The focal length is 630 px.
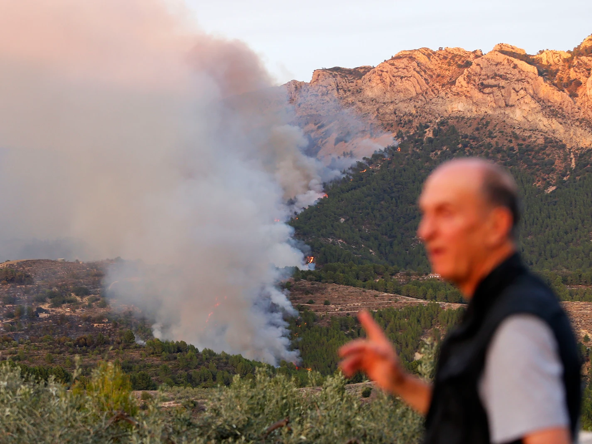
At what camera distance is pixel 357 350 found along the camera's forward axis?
96.5 inches

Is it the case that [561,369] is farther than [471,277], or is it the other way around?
[471,277]

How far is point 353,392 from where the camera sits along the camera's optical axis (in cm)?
1408

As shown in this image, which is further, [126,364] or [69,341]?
[69,341]

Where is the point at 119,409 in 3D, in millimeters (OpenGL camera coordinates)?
(-3129, -3337, -11131)

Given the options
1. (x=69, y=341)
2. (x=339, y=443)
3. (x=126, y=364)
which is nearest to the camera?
(x=339, y=443)

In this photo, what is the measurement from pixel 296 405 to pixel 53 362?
44.9 meters

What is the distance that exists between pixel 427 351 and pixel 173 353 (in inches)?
2115

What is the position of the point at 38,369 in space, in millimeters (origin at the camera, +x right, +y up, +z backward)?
(-15720, -9021, -38098)

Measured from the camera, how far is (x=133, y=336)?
2640 inches

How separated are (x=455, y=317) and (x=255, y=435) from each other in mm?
62440

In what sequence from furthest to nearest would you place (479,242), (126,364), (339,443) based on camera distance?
(126,364)
(339,443)
(479,242)

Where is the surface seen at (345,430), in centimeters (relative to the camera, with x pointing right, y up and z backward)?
(79, -333, -1015)

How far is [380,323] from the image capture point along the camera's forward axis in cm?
7262

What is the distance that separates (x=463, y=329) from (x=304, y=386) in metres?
44.4

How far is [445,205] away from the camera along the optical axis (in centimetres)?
201

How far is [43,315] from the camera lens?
240ft

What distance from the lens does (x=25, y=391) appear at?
36.5 feet

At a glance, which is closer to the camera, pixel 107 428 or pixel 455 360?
pixel 455 360

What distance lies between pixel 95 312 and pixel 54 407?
230 ft

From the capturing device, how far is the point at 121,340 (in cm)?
6409

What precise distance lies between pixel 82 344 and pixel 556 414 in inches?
2554

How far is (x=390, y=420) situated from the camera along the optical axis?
992 cm
